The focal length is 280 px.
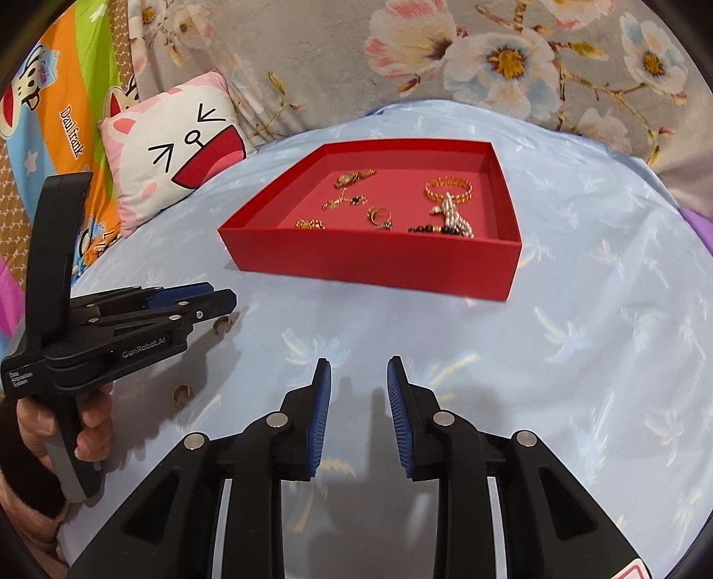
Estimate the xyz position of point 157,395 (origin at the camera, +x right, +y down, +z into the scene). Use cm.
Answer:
(-15.8, 7.6, 16.5)

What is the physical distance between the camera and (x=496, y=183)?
0.792 feet

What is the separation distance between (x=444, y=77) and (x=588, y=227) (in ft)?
1.213

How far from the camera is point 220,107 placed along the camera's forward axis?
478 mm

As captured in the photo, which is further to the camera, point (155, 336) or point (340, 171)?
point (340, 171)

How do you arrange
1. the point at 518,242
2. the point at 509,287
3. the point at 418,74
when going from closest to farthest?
1. the point at 518,242
2. the point at 509,287
3. the point at 418,74

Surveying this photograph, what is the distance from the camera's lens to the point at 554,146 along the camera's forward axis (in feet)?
0.993

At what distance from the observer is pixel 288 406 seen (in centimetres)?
8.7

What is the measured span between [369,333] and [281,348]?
60mm

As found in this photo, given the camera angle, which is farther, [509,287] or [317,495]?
[509,287]

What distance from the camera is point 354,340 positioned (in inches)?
6.94

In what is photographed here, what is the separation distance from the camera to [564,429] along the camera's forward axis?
107 mm

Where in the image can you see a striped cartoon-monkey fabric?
[67,107]

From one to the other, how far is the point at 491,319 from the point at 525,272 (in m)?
0.062

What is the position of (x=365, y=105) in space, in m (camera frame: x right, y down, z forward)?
(0.015, -0.407, 0.475)

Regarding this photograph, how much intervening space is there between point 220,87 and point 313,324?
28.11 inches

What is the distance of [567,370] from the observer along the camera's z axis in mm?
130

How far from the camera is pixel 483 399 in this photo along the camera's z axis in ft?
0.439
